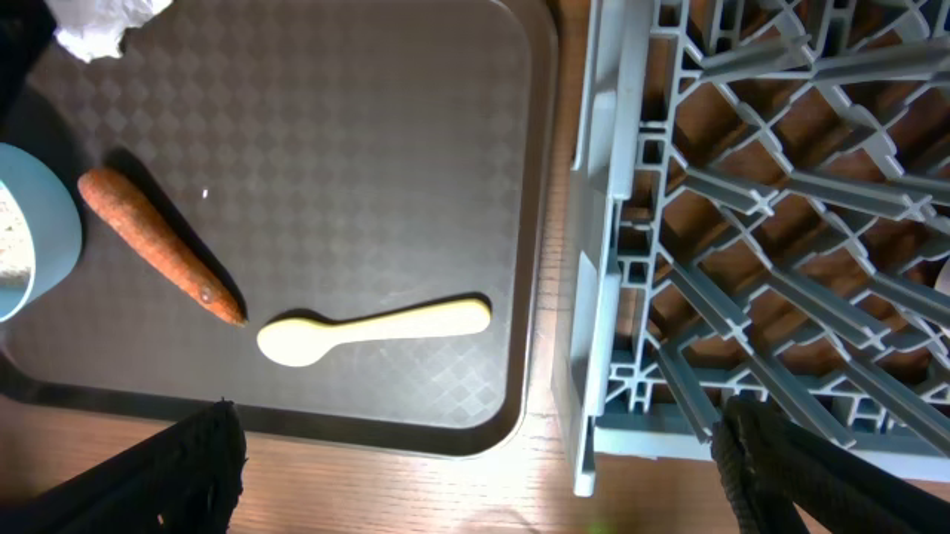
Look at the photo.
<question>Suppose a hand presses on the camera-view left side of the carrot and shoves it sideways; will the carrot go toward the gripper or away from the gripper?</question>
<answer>Toward the gripper</answer>
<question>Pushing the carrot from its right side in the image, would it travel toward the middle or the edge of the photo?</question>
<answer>The edge</answer>
